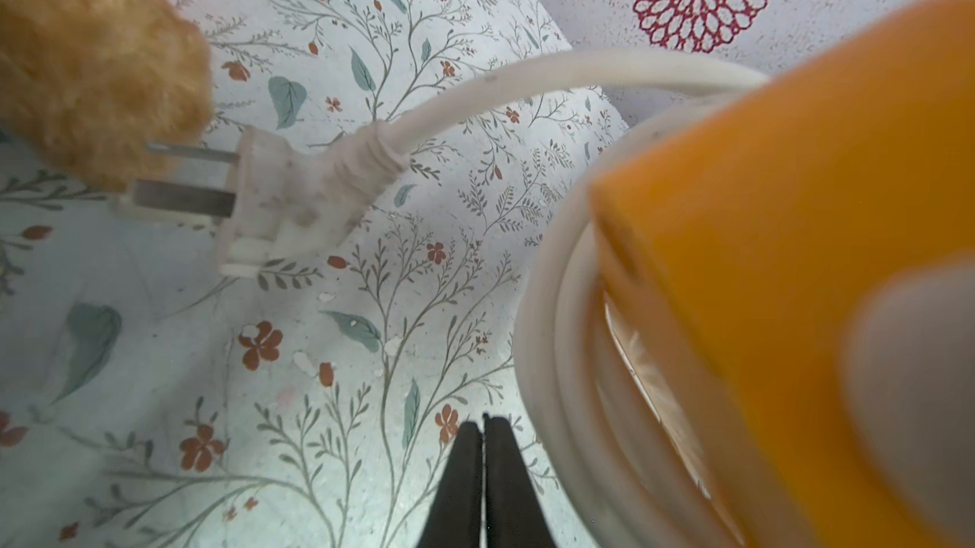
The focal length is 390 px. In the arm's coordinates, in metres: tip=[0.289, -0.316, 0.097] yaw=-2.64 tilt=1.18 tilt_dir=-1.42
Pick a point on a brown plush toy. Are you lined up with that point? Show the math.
Brown plush toy: at (76, 57)
Where the gripper would land if lowered straight down: (345, 459)
Offset right in the image ≈ -0.116 m
Offset up in the image ≈ 0.085 m
Image right, in the arm's axes = (cos(yaw), sin(yaw)) = (cos(-2.64), sin(-2.64)) = (-0.877, -0.481)
Image up, in the arm's axes = (-sin(yaw), cos(yaw)) = (0.481, -0.877)
Move = offset right * image right + offset up * image up = -0.116 * (-0.877, -0.481) + 0.085 * (0.481, -0.877) = (0.143, -0.019) m
New position = tip + move = (0.289, -0.316) + (0.143, -0.019) = (0.432, -0.335) m
Length of the move = sqrt(0.143^2 + (-0.019)^2) = 0.144 m
Lined up (within 0.02 m)? 0.144 >= 0.02, so no
